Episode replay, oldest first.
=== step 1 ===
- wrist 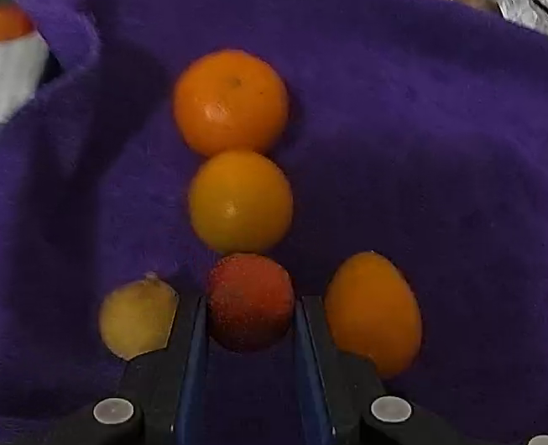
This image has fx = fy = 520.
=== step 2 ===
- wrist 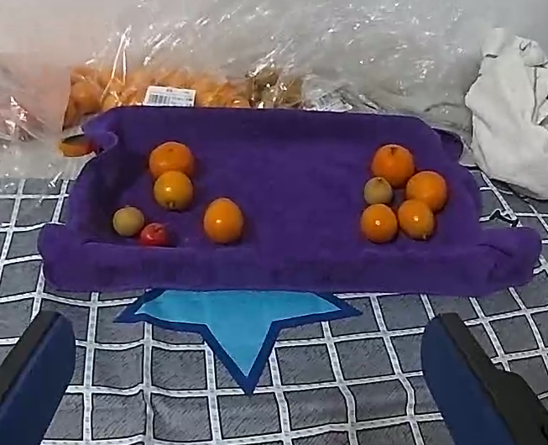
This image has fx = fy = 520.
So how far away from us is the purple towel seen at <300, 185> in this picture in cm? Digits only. 48.9
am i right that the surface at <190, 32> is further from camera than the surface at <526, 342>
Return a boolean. true
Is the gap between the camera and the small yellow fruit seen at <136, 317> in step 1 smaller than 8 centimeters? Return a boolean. false
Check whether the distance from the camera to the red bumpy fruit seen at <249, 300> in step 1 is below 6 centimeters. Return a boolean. false
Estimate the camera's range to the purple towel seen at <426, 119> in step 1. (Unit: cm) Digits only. 23.1
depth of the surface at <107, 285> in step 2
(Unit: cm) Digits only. 37.3
